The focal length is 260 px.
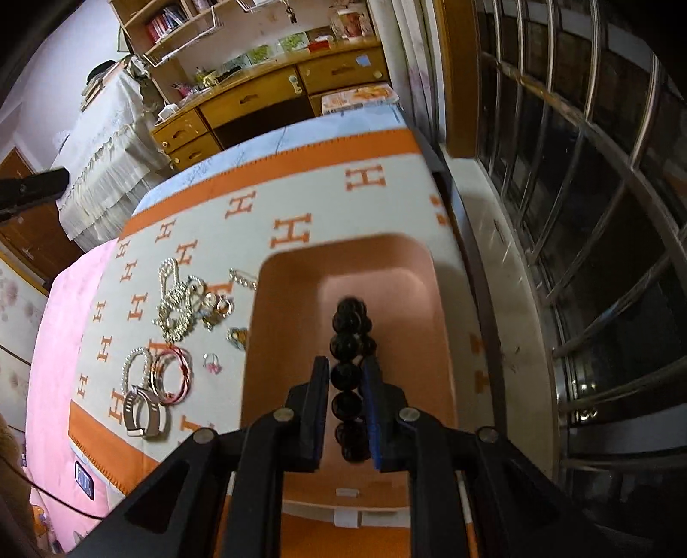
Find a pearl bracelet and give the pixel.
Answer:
[135,365]

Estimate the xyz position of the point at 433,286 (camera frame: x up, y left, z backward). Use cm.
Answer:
(0.6, -5.8, -16.6)

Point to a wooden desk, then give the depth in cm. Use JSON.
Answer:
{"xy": [275, 95], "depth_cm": 82.1}

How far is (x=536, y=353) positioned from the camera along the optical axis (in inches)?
17.50

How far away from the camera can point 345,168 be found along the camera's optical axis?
307 millimetres

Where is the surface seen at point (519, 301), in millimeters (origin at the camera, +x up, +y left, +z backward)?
(-14, -403, -513)

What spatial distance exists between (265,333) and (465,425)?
156mm

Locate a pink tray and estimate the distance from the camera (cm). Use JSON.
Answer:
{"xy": [387, 258], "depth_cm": 20.4}

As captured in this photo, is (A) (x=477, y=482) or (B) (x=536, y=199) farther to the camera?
(B) (x=536, y=199)

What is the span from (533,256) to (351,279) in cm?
52.8

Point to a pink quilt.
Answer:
(65, 326)

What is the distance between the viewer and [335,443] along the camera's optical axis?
161mm

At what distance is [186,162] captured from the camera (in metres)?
1.083

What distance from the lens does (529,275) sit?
0.520 metres

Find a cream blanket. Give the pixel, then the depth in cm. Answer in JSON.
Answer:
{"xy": [301, 193], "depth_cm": 30.3}

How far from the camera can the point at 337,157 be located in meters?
0.325

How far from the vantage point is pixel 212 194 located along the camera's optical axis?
37.2cm

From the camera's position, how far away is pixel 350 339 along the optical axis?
0.134 m

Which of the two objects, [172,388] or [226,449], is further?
[172,388]

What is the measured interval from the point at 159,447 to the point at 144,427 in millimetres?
38

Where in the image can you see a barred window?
[580, 193]

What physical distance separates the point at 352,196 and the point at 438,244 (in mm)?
113
